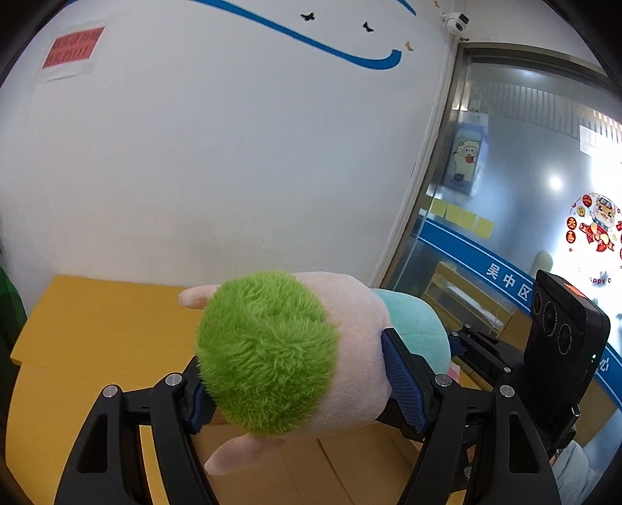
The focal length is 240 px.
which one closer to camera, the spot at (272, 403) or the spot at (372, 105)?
The spot at (272, 403).
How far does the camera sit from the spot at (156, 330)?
51.6 cm.
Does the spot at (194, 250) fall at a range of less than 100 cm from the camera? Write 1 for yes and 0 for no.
1
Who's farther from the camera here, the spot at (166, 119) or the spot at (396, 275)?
The spot at (396, 275).
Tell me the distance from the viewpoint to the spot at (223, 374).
8.1 cm.
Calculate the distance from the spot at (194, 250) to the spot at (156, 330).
28.3 cm.
